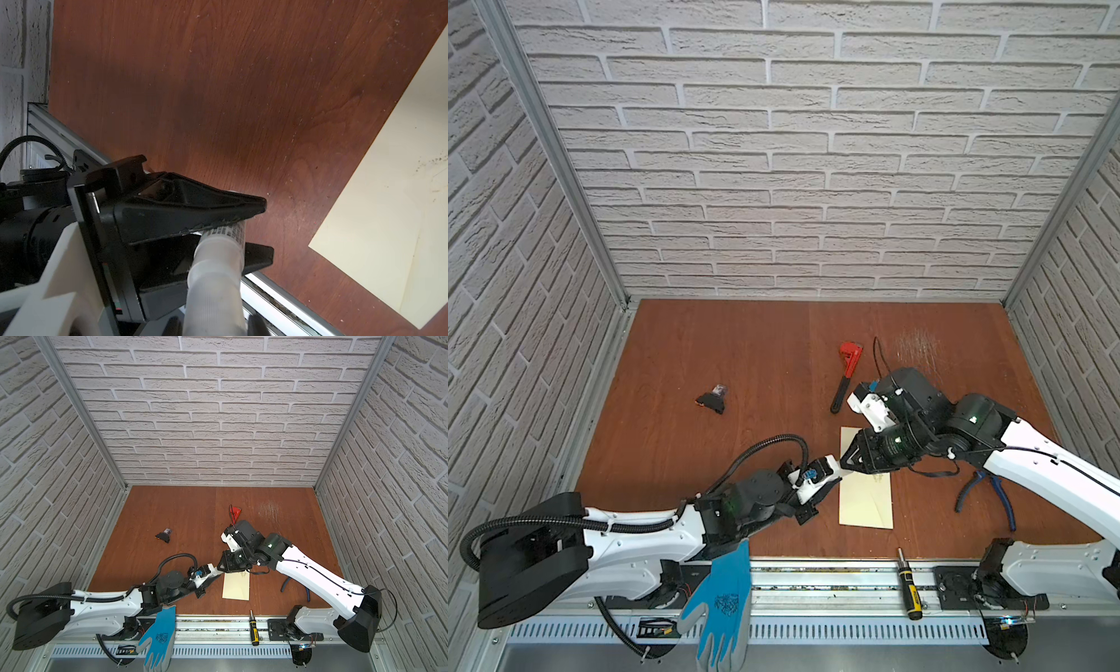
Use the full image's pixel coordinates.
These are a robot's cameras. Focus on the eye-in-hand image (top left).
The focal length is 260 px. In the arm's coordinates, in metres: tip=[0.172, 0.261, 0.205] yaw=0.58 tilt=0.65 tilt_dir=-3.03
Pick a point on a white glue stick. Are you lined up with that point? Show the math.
White glue stick: at (226, 237)
Going straight down, the gripper lands at: (211, 330)
Offset right in the image ≈ -0.016 m (measured parallel to the ground, though from here the point appears right of the landing spot)
Offset up in the image ≈ 0.017 m
Image right, in the arm's axes = (cos(yaw), sin(yaw)) = (cos(0.58), sin(0.58)) = (0.836, 0.548)
Image up, in the arm's axes = (-sin(yaw), cos(yaw)) = (-0.548, 0.836)
Move = offset right × image right + offset up × image up = -0.016 × (0.836, 0.548) + 0.017 × (-0.548, 0.836) = (-0.023, 0.005) m
Target = tip + move = (0.172, 0.261) + (-0.023, 0.005) = (0.149, 0.266) m
Distance to move = √((-0.023)² + 0.005²) = 0.024 m
Lined up (within 0.02 m)? 0.024 ≥ 0.02, so no
